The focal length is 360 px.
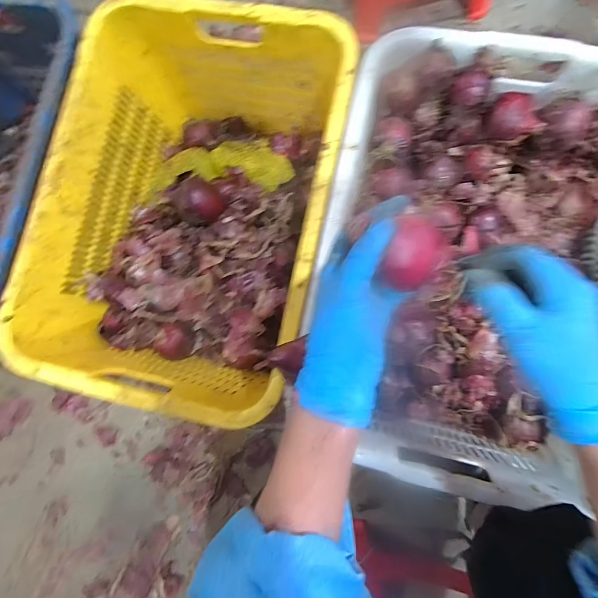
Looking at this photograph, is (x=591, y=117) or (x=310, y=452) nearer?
(x=310, y=452)

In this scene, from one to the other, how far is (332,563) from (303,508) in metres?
0.041

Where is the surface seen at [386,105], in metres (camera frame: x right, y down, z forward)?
(0.136, -0.292, 0.524)

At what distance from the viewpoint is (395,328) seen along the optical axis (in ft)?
2.018

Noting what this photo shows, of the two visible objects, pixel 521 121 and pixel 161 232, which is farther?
pixel 161 232

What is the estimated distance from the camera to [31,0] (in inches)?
23.45

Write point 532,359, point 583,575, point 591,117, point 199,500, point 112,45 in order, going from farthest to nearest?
point 199,500, point 112,45, point 591,117, point 583,575, point 532,359

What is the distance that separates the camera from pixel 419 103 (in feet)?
1.737

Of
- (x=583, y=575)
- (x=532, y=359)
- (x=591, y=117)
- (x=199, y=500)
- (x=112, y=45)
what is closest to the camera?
(x=532, y=359)

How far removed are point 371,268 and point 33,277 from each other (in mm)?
574

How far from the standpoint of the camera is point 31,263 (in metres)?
0.580

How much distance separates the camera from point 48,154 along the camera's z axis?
0.582 meters

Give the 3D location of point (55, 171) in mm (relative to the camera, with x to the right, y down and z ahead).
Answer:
(-378, -203, 588)

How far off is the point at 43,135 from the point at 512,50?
0.709 m

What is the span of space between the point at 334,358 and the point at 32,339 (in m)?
0.548

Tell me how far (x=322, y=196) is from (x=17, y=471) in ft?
3.026

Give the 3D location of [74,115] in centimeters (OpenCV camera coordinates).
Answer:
(-35.6, -29.6, 59.3)

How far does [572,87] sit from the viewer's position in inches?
18.73

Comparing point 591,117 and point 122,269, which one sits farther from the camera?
point 122,269

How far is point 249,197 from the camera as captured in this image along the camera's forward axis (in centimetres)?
72.1

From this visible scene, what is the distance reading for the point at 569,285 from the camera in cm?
23.7

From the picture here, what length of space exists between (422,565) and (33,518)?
84.6 cm

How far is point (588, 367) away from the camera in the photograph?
221 mm
